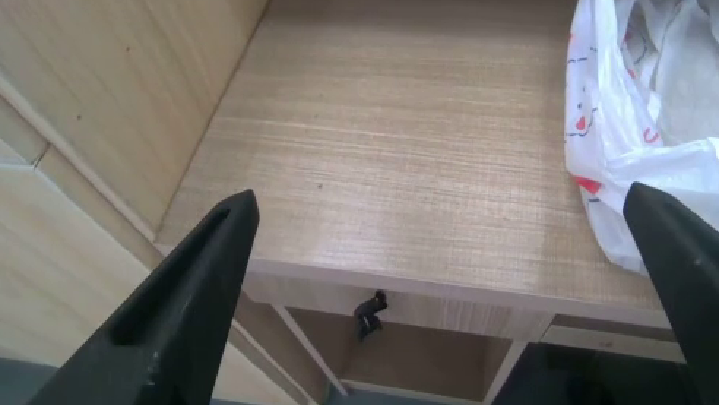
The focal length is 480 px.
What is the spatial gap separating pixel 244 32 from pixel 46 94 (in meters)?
0.228

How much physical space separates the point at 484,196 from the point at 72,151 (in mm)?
266

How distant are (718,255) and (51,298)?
546 millimetres

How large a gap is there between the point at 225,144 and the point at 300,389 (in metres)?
0.491

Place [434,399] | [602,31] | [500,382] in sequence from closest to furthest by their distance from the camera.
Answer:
[602,31]
[500,382]
[434,399]

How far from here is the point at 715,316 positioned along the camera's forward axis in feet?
0.281

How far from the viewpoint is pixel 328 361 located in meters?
0.718

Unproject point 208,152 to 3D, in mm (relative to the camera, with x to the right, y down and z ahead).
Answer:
(-123, -40, 400)

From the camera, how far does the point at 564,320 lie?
37.2 cm

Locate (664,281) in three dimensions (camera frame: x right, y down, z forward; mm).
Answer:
(70, 18, 104)

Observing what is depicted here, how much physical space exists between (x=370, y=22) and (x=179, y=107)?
204mm

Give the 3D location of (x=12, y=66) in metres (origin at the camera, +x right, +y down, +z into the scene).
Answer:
(-0.168, -0.066, 0.244)

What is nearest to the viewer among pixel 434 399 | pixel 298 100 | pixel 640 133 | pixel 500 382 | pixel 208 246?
pixel 208 246

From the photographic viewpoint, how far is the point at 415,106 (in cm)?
40.8

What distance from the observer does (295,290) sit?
0.415 meters

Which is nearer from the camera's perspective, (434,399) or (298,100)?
(298,100)

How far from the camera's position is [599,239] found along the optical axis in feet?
1.003

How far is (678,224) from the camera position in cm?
10.4

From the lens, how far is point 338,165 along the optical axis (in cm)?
37.9

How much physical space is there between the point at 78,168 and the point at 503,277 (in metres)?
0.273

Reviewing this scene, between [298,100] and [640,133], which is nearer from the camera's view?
[640,133]

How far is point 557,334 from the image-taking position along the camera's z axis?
0.401 metres

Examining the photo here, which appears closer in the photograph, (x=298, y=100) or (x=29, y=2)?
(x=29, y=2)
